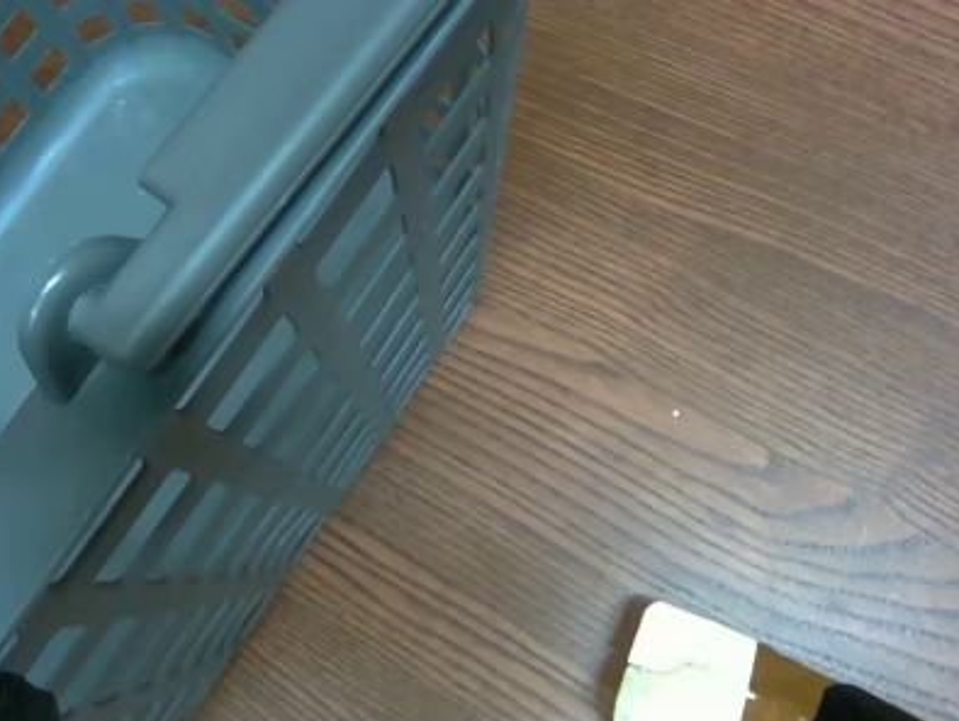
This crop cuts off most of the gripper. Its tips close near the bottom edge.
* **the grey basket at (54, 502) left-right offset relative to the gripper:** 5.3 cm to the left
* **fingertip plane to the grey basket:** 2.9 cm
